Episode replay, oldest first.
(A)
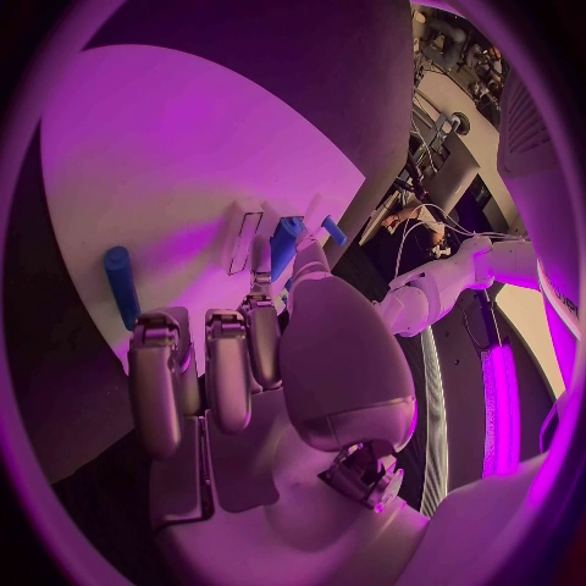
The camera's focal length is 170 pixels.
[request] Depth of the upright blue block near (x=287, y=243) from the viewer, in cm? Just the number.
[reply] 14.3
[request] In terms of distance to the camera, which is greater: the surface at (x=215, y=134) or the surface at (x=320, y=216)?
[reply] surface at (x=320, y=216)
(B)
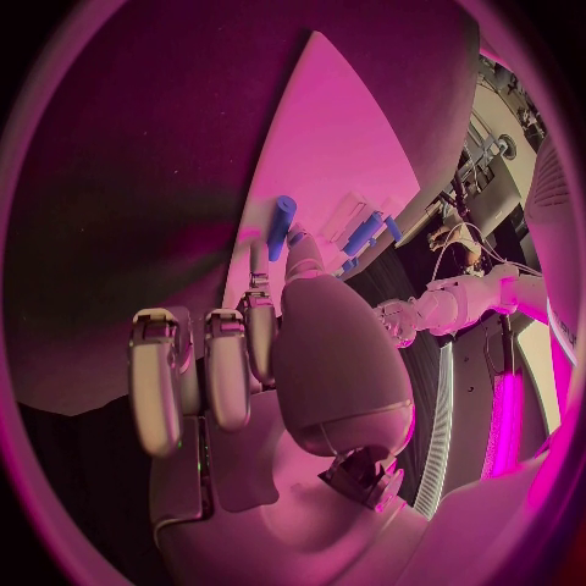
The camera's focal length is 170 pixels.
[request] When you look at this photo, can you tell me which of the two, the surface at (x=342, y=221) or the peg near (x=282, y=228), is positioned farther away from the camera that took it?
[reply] surface at (x=342, y=221)
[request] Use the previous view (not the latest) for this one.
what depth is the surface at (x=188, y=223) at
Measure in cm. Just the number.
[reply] 9.2
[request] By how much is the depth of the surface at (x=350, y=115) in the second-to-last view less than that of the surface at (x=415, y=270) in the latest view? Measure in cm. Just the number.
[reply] 203.0
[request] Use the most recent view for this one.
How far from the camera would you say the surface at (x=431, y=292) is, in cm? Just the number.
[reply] 30.4
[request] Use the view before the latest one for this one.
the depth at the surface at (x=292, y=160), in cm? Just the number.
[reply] 12.3
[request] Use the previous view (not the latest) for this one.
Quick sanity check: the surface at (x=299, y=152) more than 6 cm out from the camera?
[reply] Yes.
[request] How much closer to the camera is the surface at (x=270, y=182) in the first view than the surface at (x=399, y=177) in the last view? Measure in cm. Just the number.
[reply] 5.7
